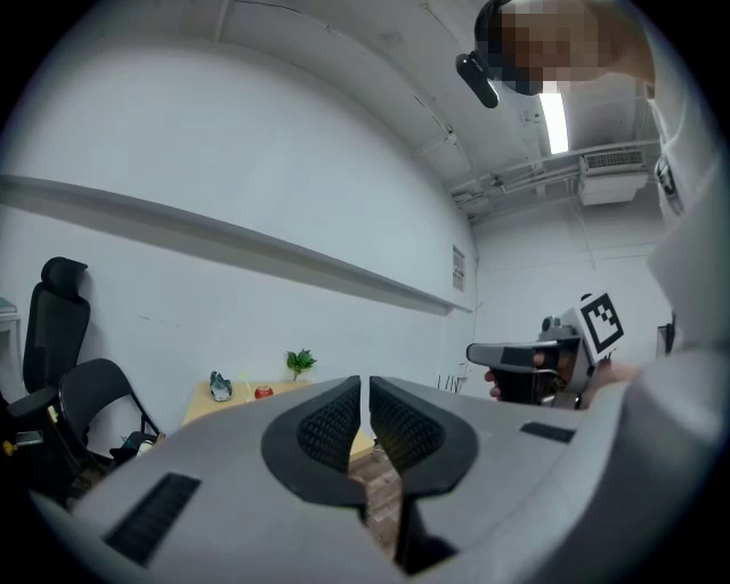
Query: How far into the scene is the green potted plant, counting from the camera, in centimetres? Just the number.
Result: 94.3
